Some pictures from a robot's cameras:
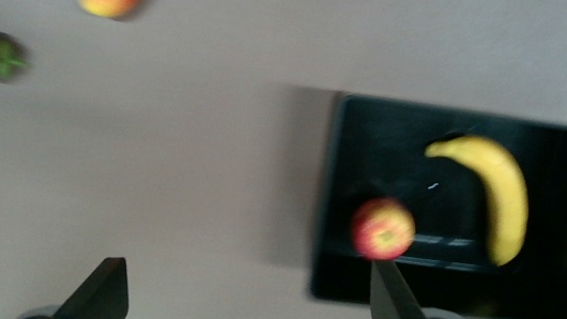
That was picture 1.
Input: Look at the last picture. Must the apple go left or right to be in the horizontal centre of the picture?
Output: left
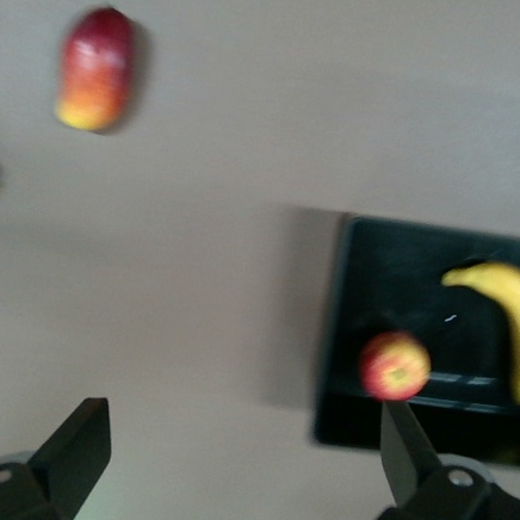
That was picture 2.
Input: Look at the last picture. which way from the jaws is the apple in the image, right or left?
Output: right
